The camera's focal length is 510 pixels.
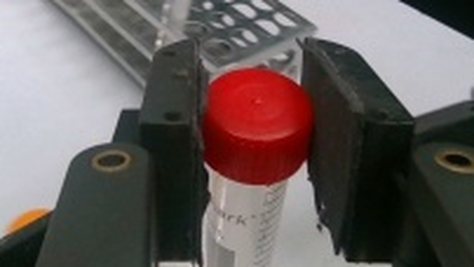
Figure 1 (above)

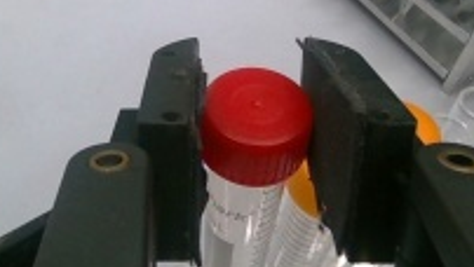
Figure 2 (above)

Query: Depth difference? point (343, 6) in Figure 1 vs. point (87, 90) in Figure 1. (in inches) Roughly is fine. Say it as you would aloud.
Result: seven inches
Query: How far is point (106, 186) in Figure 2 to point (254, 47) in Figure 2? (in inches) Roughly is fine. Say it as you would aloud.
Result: eleven inches
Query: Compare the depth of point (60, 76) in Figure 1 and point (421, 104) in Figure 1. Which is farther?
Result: point (421, 104) in Figure 1
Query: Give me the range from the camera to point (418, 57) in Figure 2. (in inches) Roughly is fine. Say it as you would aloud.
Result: thirteen inches
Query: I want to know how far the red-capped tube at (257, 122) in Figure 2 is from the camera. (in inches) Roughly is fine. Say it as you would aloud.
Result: four inches
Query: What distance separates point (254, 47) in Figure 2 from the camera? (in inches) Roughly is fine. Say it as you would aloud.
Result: thirteen inches
